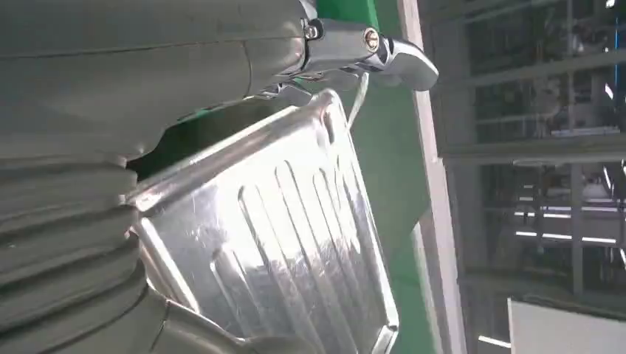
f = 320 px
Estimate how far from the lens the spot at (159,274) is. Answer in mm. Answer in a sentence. The spot at (159,274) lies at roughly 189 mm from the camera.
